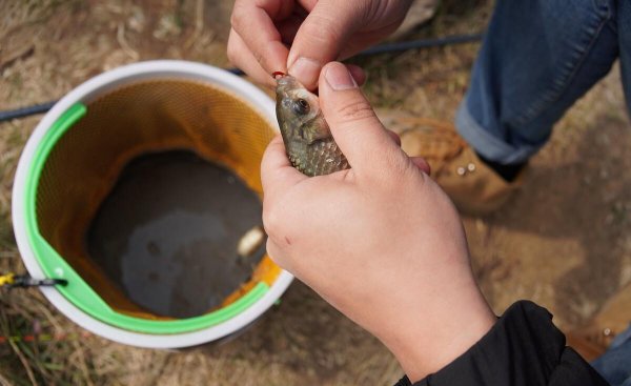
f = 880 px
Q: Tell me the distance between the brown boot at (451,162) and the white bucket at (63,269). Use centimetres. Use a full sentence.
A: The direct distance between the brown boot at (451,162) and the white bucket at (63,269) works out to 54.8 cm.
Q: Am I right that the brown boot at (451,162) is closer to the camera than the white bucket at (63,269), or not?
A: no
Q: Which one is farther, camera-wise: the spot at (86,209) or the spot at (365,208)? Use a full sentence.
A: Of the pair the spot at (86,209) and the spot at (365,208), the one farther out is the spot at (86,209).
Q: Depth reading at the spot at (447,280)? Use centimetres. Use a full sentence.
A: From the lens, the spot at (447,280) is about 73.6 cm away.
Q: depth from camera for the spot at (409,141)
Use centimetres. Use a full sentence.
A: The distance from the camera to the spot at (409,141) is 118.5 cm.
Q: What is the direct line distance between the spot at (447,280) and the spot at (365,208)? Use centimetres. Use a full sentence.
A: Measured in 3D, the distance from the spot at (447,280) to the spot at (365,208) is 9.1 cm.
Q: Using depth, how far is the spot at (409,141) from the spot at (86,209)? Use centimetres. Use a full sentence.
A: The actual distance between the spot at (409,141) and the spot at (86,209) is close to 43.7 cm.
